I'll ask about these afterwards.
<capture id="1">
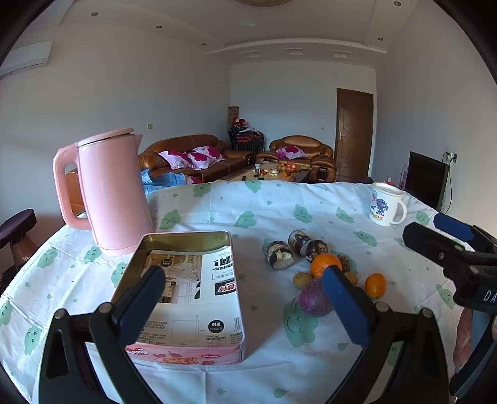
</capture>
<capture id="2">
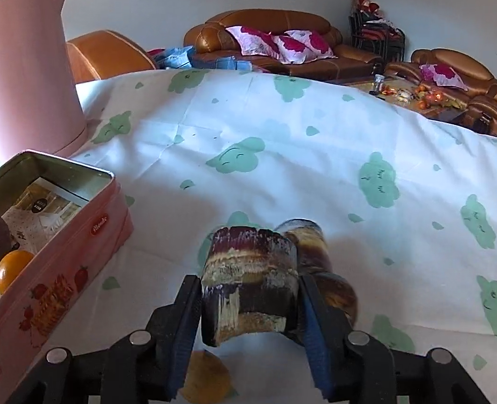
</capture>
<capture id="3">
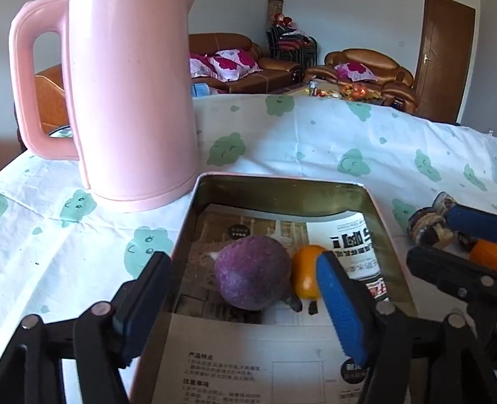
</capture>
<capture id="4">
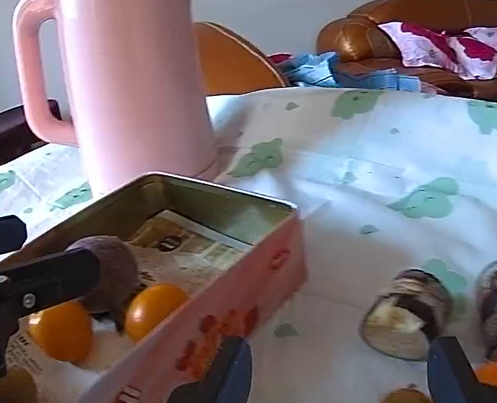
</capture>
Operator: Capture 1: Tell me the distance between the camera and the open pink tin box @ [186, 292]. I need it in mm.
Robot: 241
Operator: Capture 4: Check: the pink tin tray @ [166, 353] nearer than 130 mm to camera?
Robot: No.
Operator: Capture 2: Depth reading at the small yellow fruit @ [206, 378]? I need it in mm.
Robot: 111
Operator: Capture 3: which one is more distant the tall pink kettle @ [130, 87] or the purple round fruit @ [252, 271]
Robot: tall pink kettle
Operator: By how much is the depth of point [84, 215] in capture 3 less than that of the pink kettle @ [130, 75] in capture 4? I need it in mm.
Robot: 130
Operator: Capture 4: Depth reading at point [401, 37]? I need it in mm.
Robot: 2308
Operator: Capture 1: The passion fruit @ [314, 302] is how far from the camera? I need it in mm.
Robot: 187
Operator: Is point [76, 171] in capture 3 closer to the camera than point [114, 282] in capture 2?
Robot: No.
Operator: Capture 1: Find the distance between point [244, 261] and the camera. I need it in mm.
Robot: 310
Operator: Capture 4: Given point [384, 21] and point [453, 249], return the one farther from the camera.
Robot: point [384, 21]
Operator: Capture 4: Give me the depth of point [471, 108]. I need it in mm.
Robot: 366
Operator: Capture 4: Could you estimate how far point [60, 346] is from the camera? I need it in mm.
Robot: 225
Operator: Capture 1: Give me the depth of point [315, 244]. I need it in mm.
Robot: 293
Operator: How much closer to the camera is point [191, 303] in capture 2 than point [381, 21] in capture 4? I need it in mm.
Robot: 2400
